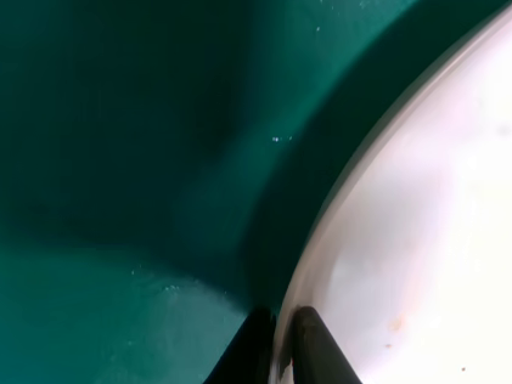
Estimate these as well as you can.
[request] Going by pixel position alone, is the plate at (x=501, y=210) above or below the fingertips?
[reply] above
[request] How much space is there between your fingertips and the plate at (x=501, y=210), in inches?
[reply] 2.4
